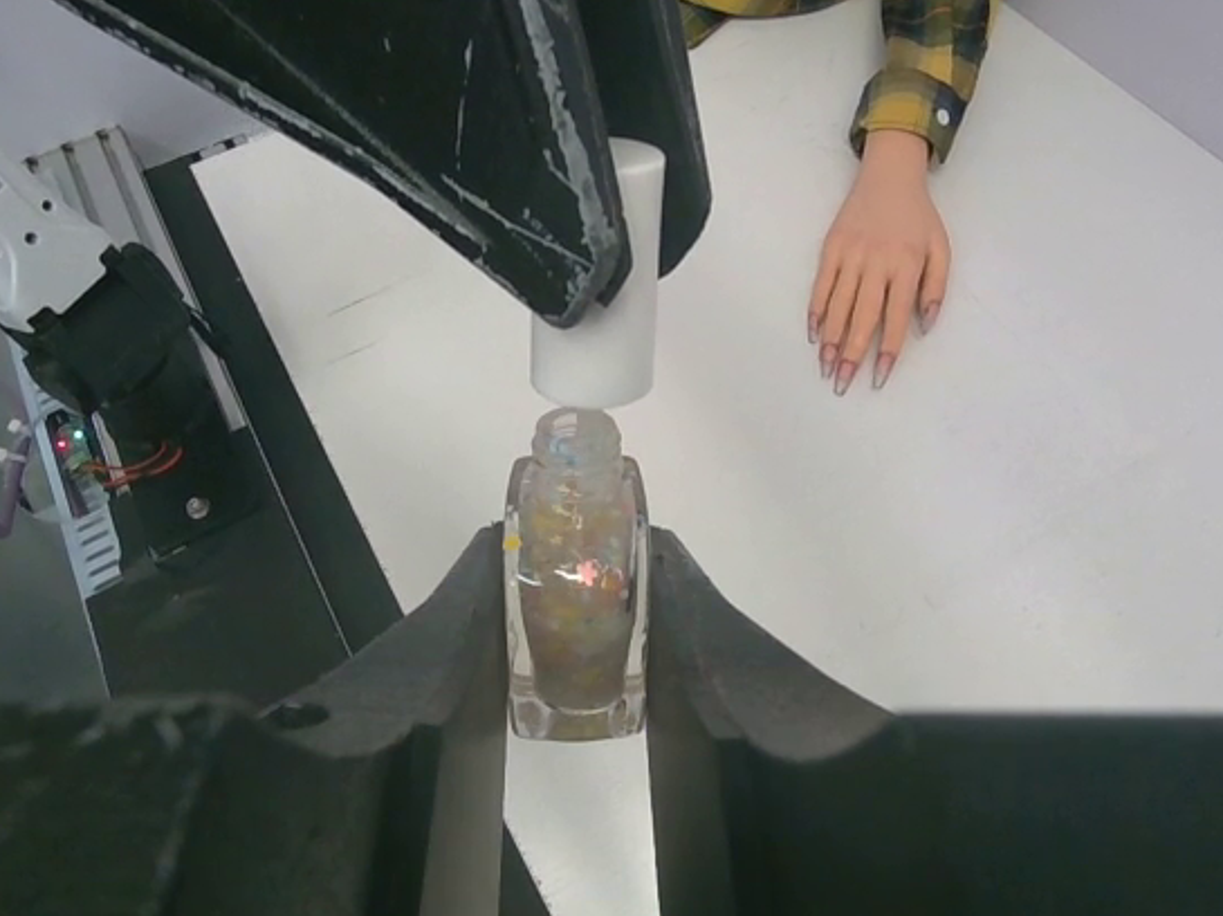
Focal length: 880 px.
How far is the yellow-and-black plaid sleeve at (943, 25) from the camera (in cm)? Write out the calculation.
True size ≈ 8.4 cm
Opposite edges: (883, 16), (988, 33)
Size in the image = √((988 - 883)² + (33 - 16)²) = 106 px
Distance from the camera = focal length × true size / size in the image = 880 × 8.4 / 106 = 69.7 cm
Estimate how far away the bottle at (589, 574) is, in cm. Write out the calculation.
True size ≈ 1.9 cm
Opposite edges: (506, 574), (645, 574)
Size in the image = 645 - 506 = 139 px
Distance from the camera = focal length × true size / size in the image = 880 × 1.9 / 139 = 12.0 cm
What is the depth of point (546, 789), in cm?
46.2
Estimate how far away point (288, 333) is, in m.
0.625
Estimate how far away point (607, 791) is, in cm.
46.0
